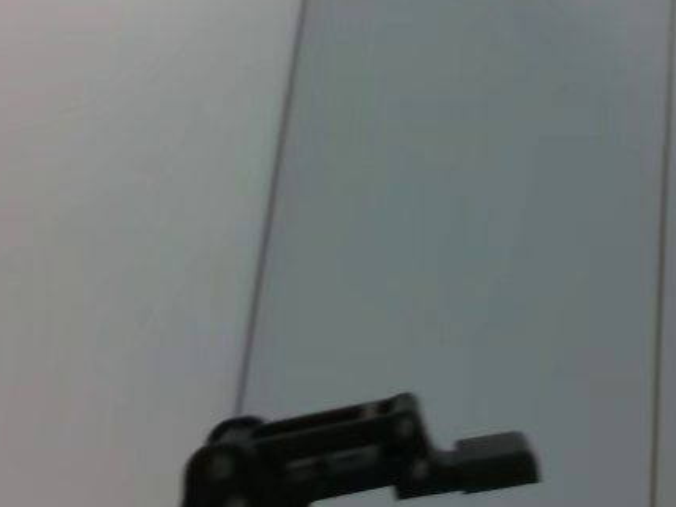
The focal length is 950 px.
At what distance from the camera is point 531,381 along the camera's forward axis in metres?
0.649

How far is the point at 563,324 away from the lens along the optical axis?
2.113ft

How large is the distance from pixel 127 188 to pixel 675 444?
49.1cm

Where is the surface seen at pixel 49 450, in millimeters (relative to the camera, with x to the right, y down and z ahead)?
(-223, 153, 770)

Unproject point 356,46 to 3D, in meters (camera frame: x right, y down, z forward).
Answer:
(0.017, -0.194, 0.893)

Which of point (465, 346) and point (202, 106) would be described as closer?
point (465, 346)

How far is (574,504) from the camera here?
0.601m

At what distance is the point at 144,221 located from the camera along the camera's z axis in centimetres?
83.5

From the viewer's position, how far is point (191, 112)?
0.872m

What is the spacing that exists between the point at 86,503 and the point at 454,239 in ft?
1.176

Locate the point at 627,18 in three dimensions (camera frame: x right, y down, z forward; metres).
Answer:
(0.208, -0.170, 0.675)

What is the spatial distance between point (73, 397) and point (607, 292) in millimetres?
428

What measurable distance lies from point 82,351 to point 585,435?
1.340ft

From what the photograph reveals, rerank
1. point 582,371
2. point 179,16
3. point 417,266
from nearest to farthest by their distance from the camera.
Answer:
point 582,371, point 417,266, point 179,16

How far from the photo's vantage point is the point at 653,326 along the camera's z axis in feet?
1.958

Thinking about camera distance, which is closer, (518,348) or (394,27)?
(518,348)

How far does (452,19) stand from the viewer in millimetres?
805

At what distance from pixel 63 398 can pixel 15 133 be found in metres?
0.213

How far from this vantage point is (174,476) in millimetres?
831

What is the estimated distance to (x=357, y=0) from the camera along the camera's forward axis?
0.910 m

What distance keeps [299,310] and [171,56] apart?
0.255 metres

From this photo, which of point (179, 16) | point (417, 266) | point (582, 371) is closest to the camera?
point (582, 371)

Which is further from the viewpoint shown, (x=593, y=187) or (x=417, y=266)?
(x=417, y=266)
